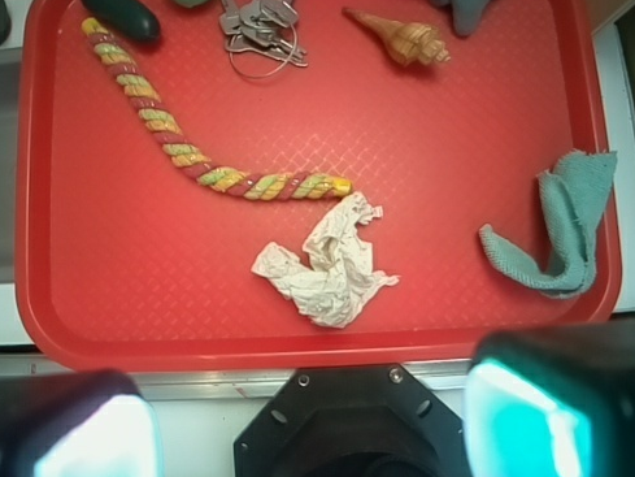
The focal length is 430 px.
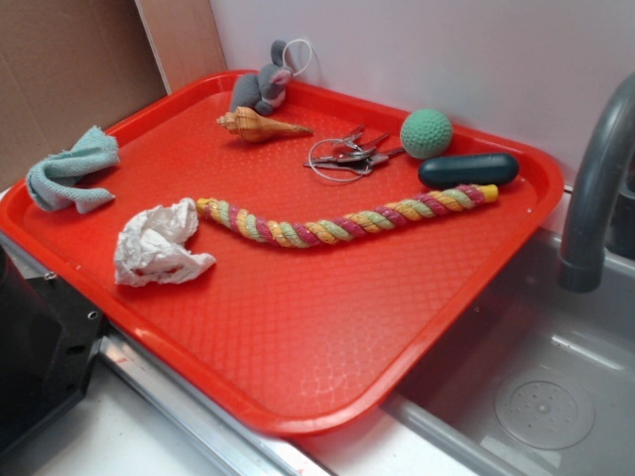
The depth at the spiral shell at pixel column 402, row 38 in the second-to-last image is 31 cm.
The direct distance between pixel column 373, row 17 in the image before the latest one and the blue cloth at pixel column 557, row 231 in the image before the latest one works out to 21 cm.
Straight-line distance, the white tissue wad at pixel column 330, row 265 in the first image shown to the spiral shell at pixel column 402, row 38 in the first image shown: 18 cm.
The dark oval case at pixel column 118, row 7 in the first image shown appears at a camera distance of 31 cm.
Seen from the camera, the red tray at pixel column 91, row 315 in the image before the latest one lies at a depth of 31 cm.
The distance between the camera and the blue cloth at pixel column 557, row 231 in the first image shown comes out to 30 cm.
